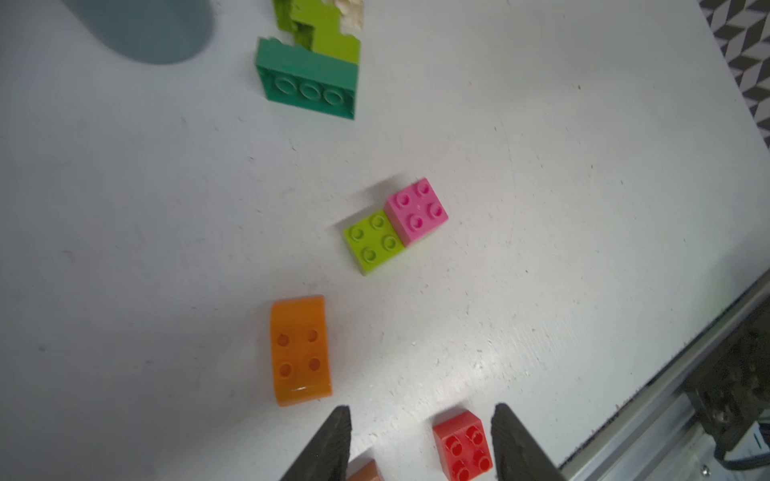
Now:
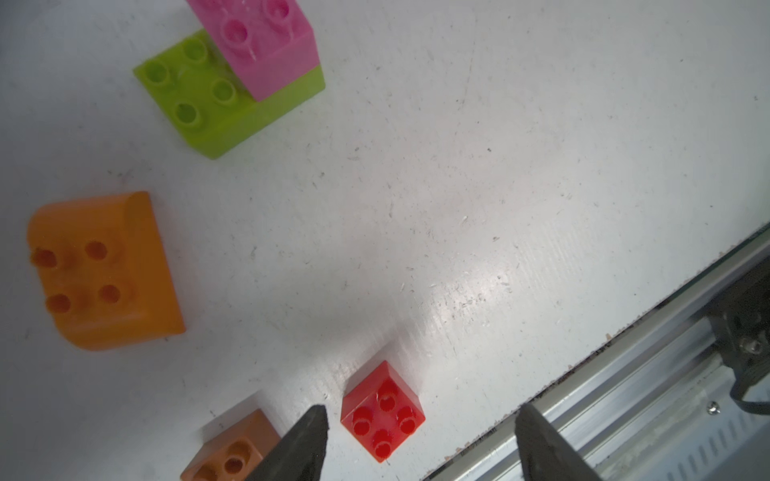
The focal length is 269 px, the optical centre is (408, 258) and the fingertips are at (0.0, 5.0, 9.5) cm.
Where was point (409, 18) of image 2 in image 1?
[478, 195]
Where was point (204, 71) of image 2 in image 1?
[381, 233]
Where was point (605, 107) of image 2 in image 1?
[594, 245]
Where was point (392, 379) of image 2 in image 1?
[475, 426]
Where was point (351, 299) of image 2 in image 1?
[441, 373]
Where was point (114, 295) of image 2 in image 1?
[316, 365]
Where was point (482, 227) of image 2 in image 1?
[524, 322]
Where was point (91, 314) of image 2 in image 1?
[301, 378]
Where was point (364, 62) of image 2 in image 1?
[453, 220]
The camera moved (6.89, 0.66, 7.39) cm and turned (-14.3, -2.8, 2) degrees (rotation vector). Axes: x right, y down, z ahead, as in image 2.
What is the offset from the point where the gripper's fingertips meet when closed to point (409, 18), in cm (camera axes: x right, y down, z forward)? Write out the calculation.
In image 1: (478, 195)
Lens distortion: small
With the camera's turn undone = (478, 195) rotated by (14.3, 2.8, -2) degrees = (496, 113)
Shift in y = 113 - 18 = 95 px
Pixels from centre = 113 - 258 = -145 px
Depth = (focal length · move down - pixels from centre · move ahead) / shift = (269 · 0.66 - (-145) · 7.39) / 95 = (177.54 - (-1071.55)) / 95 = 1249.09 / 95 = 13.1 cm
Right of the camera ≈ 0.1 cm
Down from the camera ≈ -11.0 cm
Offset = (right, down, depth) - fingertips = (0.1, -11.0, 13.1) - (0.0, 5.0, 9.5) = (0.1, -16.0, 3.6) cm
Between the fingers? no
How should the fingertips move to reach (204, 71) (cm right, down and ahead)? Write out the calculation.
In image 1: (381, 233)
Lens distortion: small
With the camera's turn undone = (381, 233) rotated by (14.3, 2.8, -2) degrees = (391, 163)
Shift in x = 391 - 204 = 187 px
Pixels from centre = 391 - 408 = -17 px
Depth = (focal length · move right - pixels from centre · move ahead) / shift = (269 · 6.89 - (-17) · 7.39) / 187 = (1853.41 - (-125.63)) / 187 = 1979.04 / 187 = 10.6 cm
Right of the camera ≈ -8.1 cm
Down from the camera ≈ -7.0 cm
Offset = (right, down, depth) - fingertips = (-8.1, -7.0, 10.6) - (0.0, 5.0, 9.5) = (-8.1, -12.0, 1.1) cm
Between the fingers? no
